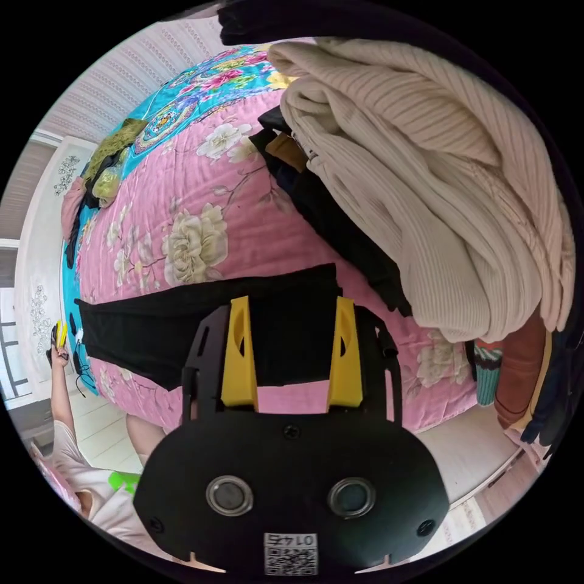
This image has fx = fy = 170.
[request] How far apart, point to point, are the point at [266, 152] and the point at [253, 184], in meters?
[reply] 0.060 meters
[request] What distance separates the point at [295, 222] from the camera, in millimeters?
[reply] 254 millimeters
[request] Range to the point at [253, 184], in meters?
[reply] 0.256 meters
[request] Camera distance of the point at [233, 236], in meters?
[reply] 0.268 meters
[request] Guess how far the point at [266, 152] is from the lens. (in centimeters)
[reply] 21.7 centimeters
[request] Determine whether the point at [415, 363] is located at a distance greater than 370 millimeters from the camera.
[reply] no
